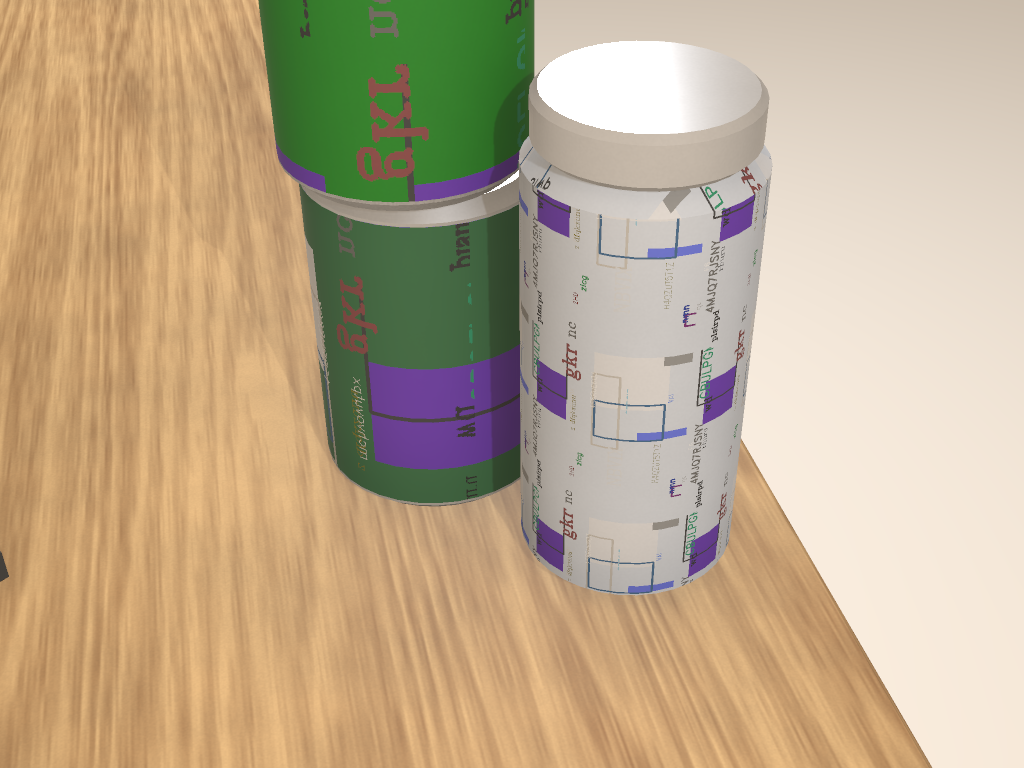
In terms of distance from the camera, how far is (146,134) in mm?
660

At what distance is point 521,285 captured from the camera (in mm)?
368

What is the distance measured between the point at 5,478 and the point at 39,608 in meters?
0.07

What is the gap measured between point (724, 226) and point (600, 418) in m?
0.06

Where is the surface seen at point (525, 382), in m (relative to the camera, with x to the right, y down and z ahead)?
(0.004, 0.000, 0.383)

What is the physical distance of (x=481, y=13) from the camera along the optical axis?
0.34 m

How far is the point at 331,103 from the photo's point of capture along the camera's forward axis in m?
0.35

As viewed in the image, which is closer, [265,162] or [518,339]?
[518,339]

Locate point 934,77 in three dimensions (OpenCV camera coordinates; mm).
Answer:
(791, -574, 2569)

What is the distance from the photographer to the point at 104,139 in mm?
656

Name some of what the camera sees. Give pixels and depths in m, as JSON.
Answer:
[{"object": "can", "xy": [419, 344], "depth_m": 0.399}]

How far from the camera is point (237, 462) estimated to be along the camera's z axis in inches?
18.10

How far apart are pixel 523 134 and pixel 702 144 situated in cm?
7.4

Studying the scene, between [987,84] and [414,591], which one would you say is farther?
[987,84]

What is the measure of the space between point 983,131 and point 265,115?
1974 millimetres

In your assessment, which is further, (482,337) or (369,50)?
(482,337)

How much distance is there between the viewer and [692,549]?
15.57 inches

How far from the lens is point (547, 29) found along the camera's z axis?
277.3 centimetres
